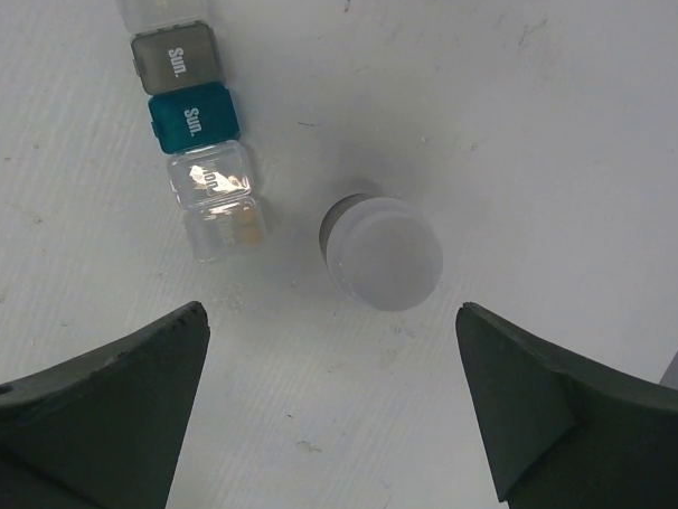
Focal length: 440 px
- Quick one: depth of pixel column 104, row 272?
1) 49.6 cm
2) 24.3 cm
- 2) 24.3 cm
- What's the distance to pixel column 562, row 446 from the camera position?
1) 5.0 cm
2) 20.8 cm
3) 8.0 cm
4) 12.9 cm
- 3) 8.0 cm
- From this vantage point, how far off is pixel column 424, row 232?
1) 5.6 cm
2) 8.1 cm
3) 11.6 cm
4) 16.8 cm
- 4) 16.8 cm
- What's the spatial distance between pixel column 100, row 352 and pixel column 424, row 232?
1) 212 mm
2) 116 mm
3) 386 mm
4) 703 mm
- 2) 116 mm
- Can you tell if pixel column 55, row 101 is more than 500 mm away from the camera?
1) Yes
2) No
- 2) No
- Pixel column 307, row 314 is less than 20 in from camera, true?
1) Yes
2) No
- 1) Yes
